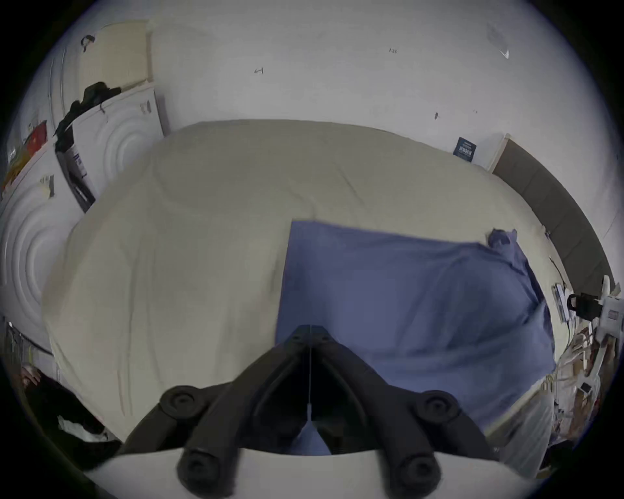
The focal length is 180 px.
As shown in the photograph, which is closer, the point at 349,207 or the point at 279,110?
the point at 349,207

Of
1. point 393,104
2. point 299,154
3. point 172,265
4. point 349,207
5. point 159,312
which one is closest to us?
point 159,312

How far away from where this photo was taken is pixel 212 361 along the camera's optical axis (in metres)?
0.158

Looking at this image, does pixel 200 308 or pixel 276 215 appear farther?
pixel 276 215

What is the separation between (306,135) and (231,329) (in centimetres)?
62.8

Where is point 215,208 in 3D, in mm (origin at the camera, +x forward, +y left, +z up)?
(295, 173, 75)

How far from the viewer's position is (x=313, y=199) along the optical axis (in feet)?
1.059

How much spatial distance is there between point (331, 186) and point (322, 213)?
0.289ft

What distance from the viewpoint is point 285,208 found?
0.992 feet

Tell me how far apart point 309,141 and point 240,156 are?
22.8 cm

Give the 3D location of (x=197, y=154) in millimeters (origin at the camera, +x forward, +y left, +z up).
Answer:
(447, 354, 295)

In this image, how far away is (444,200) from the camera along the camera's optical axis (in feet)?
1.273

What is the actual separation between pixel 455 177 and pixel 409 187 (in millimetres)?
353

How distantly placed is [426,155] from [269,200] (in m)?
0.723

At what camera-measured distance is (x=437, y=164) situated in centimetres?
57.2

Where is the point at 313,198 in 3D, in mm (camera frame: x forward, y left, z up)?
(325, -1, 95)

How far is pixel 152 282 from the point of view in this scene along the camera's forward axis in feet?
0.666

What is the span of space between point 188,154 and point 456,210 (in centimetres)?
79.3

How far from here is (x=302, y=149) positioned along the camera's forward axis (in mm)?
470

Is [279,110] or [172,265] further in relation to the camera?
[279,110]

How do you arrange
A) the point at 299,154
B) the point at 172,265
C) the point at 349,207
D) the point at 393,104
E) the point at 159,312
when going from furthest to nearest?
1. the point at 393,104
2. the point at 299,154
3. the point at 349,207
4. the point at 172,265
5. the point at 159,312

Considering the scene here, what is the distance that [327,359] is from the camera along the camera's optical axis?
7.6 cm

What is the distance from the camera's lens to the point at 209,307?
0.194 meters
